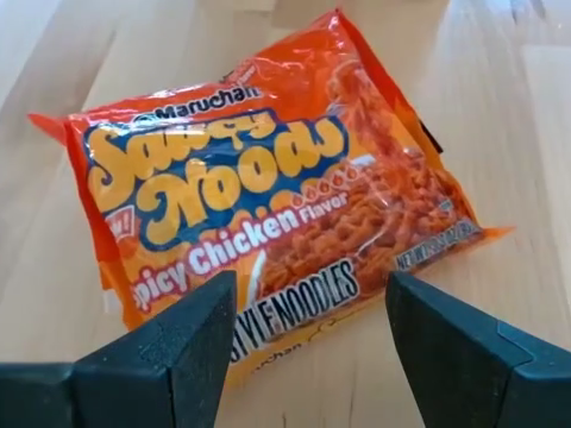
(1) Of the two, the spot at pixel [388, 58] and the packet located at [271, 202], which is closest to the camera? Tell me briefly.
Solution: That's the packet located at [271, 202].
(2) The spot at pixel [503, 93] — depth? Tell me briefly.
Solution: It's 20.5 centimetres away.
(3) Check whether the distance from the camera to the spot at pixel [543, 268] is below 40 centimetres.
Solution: yes
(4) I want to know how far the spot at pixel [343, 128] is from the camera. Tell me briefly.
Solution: Roughly 13.8 centimetres from the viewpoint.
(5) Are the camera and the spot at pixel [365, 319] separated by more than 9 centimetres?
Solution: yes
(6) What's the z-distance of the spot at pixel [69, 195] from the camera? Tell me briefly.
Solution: The camera is 18.8 centimetres from the spot at pixel [69, 195].
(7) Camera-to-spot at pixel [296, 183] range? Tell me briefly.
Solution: Around 13.0 centimetres.
